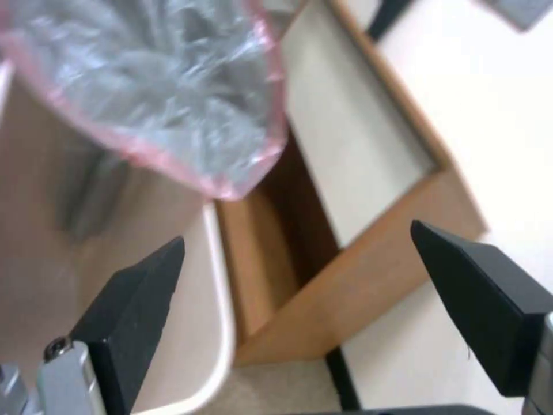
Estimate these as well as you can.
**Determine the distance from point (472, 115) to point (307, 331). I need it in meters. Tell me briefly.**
Just about 0.505m.

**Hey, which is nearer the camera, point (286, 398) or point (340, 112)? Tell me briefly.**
Point (340, 112).

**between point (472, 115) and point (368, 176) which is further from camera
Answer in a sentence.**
It's point (472, 115).

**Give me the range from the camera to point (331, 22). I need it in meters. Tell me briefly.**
Approximately 0.497m.

